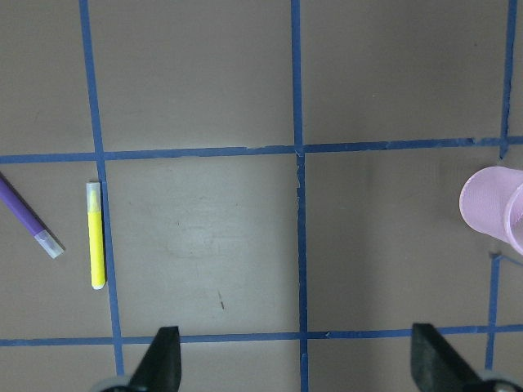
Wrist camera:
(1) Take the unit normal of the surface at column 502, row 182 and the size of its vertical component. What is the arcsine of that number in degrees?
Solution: About 2°.
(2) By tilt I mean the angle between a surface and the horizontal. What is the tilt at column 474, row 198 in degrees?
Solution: About 88°.
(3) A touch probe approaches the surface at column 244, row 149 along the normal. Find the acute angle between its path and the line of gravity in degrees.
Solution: About 0°.
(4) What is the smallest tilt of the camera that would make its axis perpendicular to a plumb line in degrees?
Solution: About 81°.
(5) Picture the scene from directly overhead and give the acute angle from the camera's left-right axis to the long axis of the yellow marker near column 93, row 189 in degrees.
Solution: About 90°.
